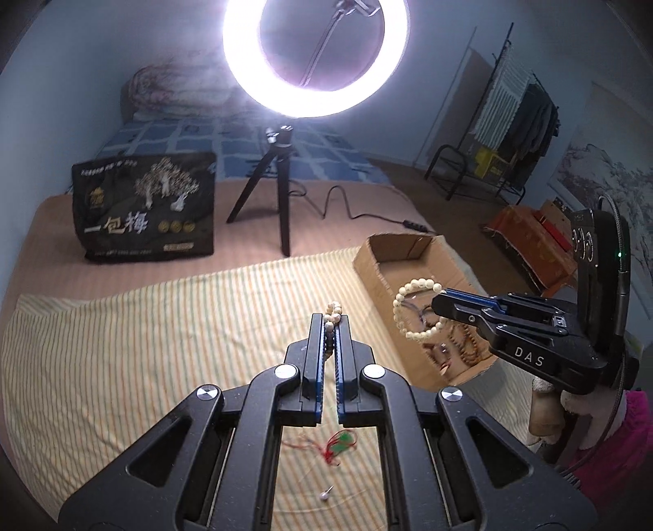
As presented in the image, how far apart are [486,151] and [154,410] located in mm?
2482

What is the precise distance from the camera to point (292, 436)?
21.5 cm

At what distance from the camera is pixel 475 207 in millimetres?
1911

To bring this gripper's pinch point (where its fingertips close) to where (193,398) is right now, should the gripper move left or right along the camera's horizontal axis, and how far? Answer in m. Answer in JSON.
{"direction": "left", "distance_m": 0.037}

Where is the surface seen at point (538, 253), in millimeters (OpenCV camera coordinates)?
(1378, -32, 1209)

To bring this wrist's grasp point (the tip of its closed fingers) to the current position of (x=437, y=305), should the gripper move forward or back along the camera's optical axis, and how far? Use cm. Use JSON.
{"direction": "forward", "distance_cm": 5.7}

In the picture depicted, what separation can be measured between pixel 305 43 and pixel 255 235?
31.7 cm

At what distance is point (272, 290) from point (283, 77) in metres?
0.285

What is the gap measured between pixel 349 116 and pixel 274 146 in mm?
1554

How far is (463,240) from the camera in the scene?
139.1 centimetres

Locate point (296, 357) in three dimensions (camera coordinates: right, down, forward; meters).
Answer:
(-0.011, 0.035, 0.084)

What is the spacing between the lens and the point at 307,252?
0.430 m

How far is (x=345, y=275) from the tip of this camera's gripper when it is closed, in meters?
0.283

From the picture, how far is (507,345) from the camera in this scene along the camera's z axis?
11.3 cm

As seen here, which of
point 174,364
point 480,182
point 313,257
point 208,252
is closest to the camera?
point 174,364

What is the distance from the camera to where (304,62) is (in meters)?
0.244

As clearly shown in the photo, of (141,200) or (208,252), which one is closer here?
(141,200)

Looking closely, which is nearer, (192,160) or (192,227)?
(192,160)

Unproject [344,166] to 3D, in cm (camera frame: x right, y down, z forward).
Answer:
(5.5, -29.8, 78.6)

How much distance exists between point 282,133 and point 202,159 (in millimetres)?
116

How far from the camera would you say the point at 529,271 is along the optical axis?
129.8cm

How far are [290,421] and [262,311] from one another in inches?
10.51

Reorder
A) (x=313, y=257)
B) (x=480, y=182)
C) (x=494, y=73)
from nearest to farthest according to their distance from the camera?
(x=313, y=257)
(x=494, y=73)
(x=480, y=182)

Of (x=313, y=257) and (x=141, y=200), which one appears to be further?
(x=313, y=257)

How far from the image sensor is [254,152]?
0.704 meters

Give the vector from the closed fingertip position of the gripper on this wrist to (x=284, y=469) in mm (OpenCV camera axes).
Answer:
(-43, 179, 55)

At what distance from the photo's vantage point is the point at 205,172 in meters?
0.303
